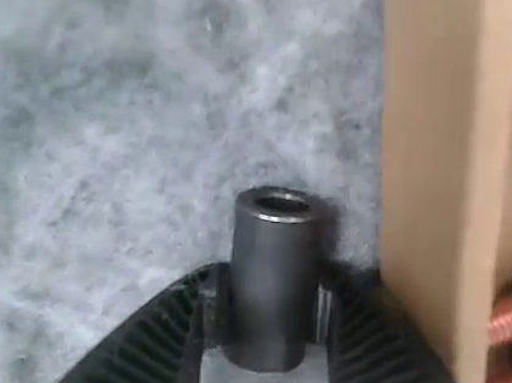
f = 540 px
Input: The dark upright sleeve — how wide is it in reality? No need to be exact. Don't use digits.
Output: Two centimetres.
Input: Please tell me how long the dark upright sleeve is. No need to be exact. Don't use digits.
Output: Four centimetres.
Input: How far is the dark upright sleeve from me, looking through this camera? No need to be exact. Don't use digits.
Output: Eleven centimetres.
